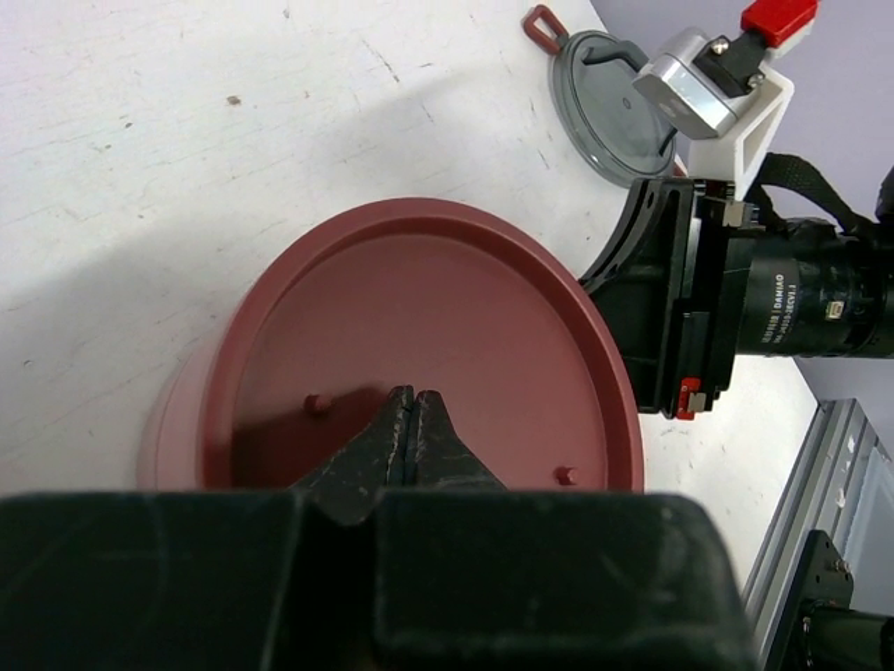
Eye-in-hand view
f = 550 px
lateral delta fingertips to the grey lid Roughly 151 mm right.
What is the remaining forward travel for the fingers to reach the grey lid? Around 339 mm to go.
